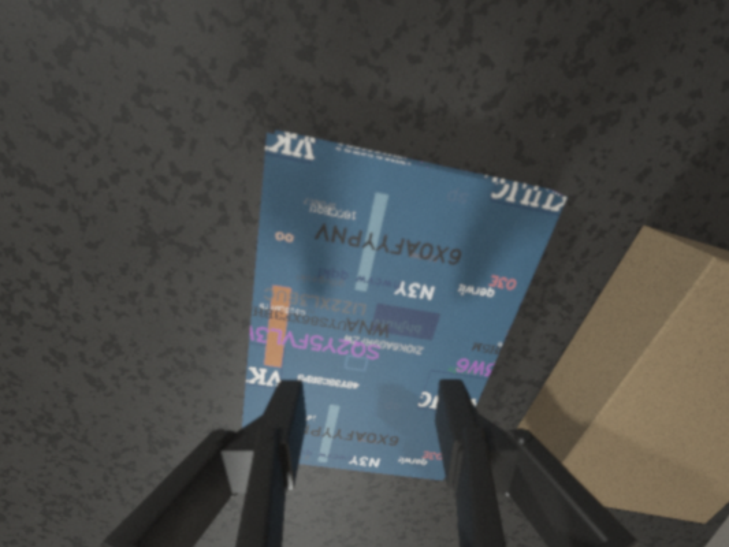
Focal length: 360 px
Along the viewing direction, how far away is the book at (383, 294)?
156 millimeters
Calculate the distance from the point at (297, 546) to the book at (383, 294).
224 millimeters
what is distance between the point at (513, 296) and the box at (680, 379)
77 millimeters
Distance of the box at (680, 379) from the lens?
149 millimeters
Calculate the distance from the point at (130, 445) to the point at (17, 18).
212 millimeters
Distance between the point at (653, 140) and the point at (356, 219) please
126 millimeters
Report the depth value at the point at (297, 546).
265 millimeters
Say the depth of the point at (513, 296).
157 millimeters
